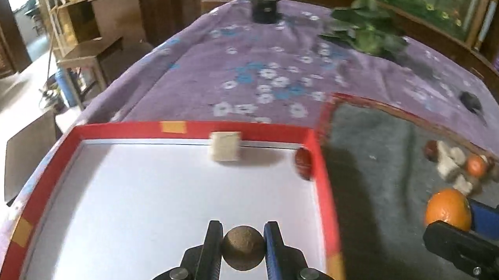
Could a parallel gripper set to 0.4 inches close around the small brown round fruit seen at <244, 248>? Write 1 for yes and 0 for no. 0
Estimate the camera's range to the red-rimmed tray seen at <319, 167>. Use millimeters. Its depth is about 190 millimeters.
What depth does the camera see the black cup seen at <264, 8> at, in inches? Roughly 16.9 inches from the viewpoint.
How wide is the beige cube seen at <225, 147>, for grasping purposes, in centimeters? Looks like 2.7 centimeters.
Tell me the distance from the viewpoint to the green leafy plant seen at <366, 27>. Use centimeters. Around 34.6 centimeters.
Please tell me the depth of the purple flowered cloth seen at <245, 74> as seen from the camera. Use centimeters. It's 32.4 centimeters away.
